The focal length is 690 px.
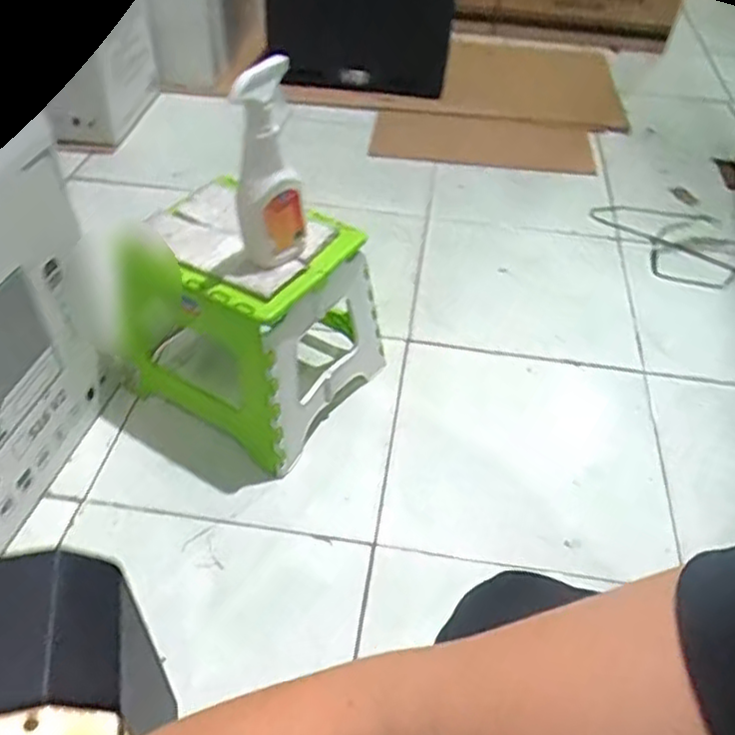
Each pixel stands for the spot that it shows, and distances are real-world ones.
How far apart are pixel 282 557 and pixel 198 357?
357 millimetres

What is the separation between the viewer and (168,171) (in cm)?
153.9

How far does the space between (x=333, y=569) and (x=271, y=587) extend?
0.263 ft

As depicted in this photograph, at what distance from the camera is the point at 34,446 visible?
2.961 feet

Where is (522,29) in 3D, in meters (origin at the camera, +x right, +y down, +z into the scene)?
(0.427, -0.930, 1.903)

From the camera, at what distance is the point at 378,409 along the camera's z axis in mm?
1059

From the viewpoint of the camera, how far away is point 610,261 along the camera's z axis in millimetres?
1341

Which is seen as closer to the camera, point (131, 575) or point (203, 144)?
point (131, 575)

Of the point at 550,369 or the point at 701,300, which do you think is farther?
the point at 701,300

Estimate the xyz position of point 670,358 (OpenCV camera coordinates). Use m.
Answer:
(0.573, -0.018, 1.307)

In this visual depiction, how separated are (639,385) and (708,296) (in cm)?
32.3

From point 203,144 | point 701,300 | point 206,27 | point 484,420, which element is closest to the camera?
point 484,420

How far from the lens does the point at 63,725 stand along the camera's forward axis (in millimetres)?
351

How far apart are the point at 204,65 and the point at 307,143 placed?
0.455 metres

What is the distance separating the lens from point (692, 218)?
59.46 inches

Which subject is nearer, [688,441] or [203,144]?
[688,441]

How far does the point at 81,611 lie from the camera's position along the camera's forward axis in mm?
397

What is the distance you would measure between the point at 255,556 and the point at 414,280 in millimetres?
588

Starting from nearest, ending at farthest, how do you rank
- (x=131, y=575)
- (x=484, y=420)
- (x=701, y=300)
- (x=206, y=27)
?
(x=131, y=575), (x=484, y=420), (x=701, y=300), (x=206, y=27)

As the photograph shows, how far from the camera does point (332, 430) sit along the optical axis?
3.384 ft

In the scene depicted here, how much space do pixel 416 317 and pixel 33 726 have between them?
0.963 m

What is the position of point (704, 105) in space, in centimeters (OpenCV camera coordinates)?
(93.6, -72.8, 192.2)

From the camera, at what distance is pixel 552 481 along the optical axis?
38.63 inches
